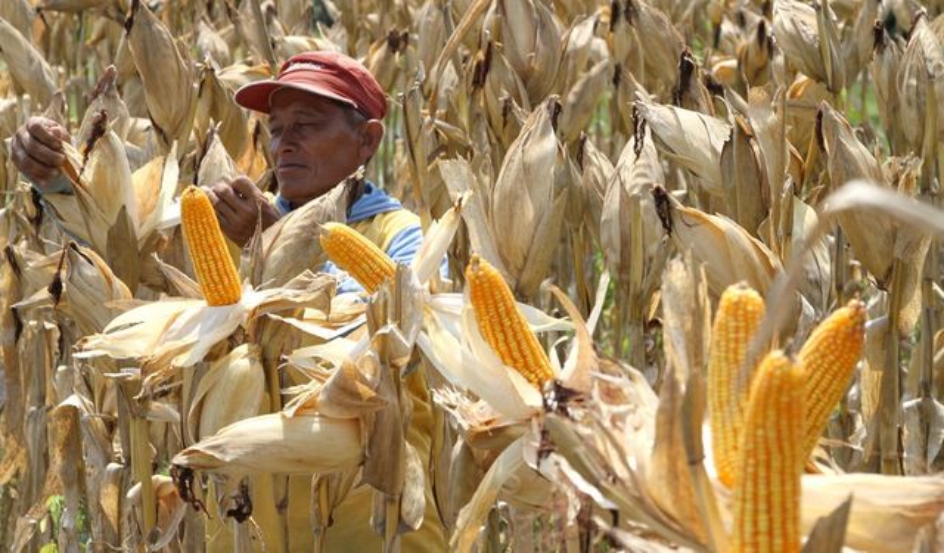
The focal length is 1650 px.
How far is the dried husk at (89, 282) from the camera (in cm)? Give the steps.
Edge pixels: (63, 249), (122, 309)
Physical size ≈ 13.2 cm
Size in pixels = sqrt((122 - 63)^2 + (309 - 249)^2) = 84 px
Distance = focal length * physical size / size in pixels = 1650 * 13.2 / 84 = 259.3 cm
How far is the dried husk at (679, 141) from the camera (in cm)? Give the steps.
Edge pixels: (633, 105), (723, 190)
Physical size ≈ 21.3 cm
Size in pixels = sqrt((723 - 633)^2 + (190 - 105)^2) = 124 px
Distance = focal length * physical size / size in pixels = 1650 * 21.3 / 124 = 283.4 cm
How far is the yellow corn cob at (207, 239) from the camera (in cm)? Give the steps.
Edge pixels: (185, 190), (230, 305)
Physical size ≈ 17.6 cm
Size in pixels = sqrt((230 - 185)^2 + (305 - 190)^2) = 123 px
Distance = focal length * physical size / size in pixels = 1650 * 17.6 / 123 = 236.1 cm
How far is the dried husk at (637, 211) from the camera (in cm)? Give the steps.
Edge pixels: (632, 135), (627, 273)
Physical size ≈ 23.4 cm
Size in pixels = sqrt((632 - 627)^2 + (273 - 135)^2) = 138 px
Distance = focal length * physical size / size in pixels = 1650 * 23.4 / 138 = 279.8 cm
